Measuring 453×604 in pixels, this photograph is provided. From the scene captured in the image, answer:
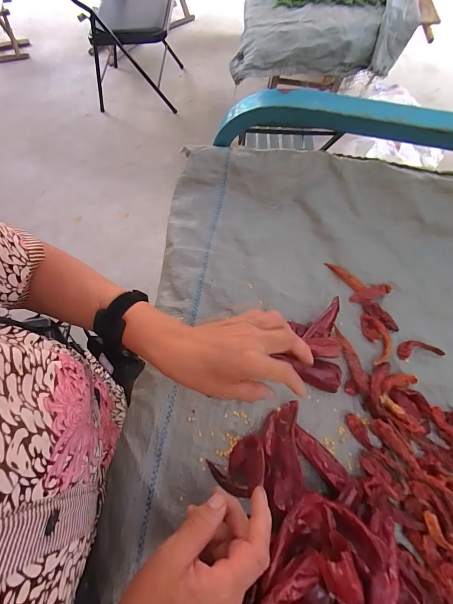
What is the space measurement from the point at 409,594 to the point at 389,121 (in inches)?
19.72

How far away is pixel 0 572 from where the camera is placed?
0.623 ft

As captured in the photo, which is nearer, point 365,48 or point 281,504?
point 281,504

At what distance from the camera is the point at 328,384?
41.4cm

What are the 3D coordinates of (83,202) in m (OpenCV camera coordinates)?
(-0.733, -0.516, 1.389)

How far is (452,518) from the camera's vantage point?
0.394m

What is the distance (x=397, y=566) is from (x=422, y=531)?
46 millimetres

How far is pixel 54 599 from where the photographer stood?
237 millimetres

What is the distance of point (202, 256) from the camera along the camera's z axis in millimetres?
444

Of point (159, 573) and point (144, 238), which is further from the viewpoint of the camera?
point (144, 238)

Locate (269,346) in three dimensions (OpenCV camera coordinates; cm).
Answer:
(3.6, 3.6, 32.2)

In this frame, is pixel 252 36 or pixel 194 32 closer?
pixel 252 36

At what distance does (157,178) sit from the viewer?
1.544 metres

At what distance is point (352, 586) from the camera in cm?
32.4

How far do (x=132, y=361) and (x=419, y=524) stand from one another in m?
0.336

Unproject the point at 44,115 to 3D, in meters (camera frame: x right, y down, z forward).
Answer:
(-1.041, -1.069, 1.451)

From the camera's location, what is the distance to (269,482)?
0.374 m

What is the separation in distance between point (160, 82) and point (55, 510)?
6.850ft

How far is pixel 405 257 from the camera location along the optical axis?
0.477m

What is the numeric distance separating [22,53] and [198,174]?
6.972 feet

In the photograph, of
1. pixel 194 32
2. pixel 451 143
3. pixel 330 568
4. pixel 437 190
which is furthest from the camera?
pixel 194 32

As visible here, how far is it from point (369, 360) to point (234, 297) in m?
0.186

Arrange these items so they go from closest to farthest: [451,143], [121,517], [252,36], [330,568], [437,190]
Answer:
[330,568]
[121,517]
[451,143]
[437,190]
[252,36]
